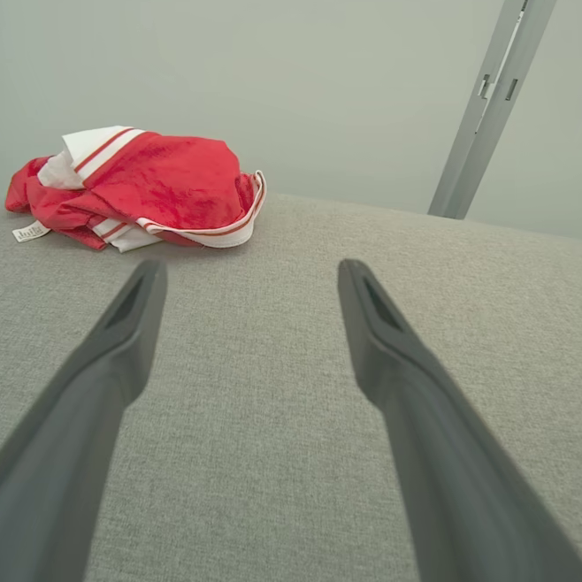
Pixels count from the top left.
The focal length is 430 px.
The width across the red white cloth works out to 10 cm.
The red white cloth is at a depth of 36 cm.
